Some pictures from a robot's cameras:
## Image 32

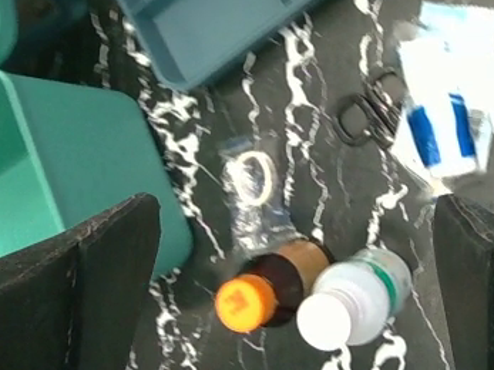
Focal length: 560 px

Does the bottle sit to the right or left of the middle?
right

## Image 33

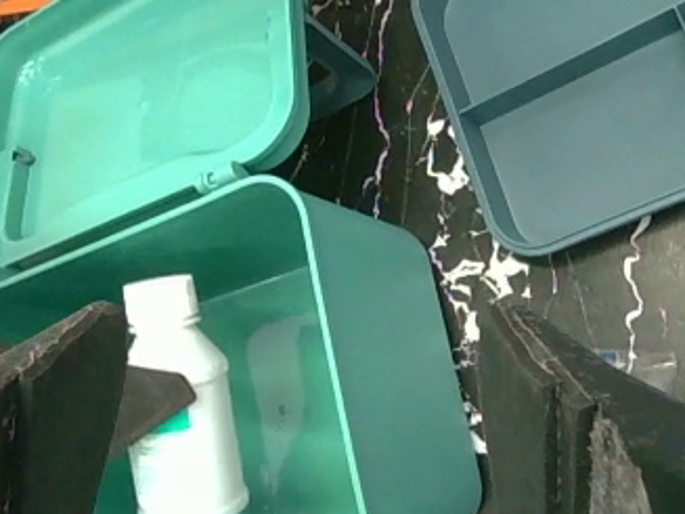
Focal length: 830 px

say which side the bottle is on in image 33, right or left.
left

